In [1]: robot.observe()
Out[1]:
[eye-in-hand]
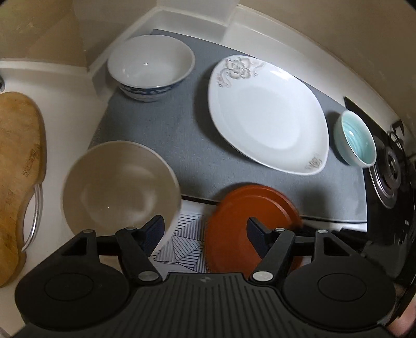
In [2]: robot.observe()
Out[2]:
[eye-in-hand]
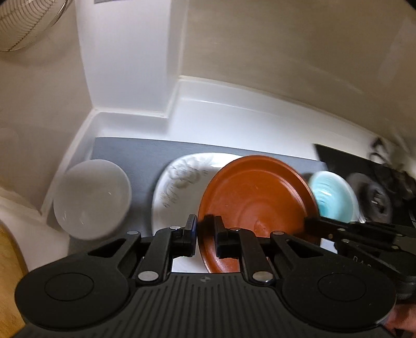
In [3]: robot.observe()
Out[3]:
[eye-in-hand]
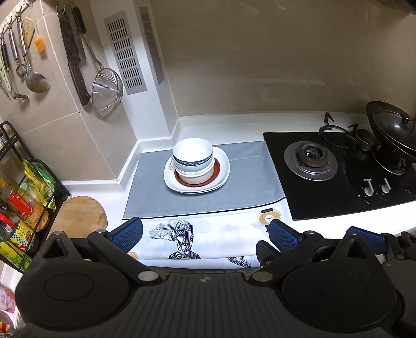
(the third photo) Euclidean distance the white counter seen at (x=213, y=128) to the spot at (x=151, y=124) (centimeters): 27.3
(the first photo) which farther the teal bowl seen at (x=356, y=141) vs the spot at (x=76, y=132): teal bowl seen at (x=356, y=141)
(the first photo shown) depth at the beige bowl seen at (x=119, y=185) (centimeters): 20.5
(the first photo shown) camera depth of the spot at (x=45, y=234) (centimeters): 17.5
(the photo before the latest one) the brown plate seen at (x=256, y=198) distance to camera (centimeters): 18.1
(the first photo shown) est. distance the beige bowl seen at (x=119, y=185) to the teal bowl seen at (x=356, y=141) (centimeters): 45.9
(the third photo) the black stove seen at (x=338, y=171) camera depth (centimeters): 56.6
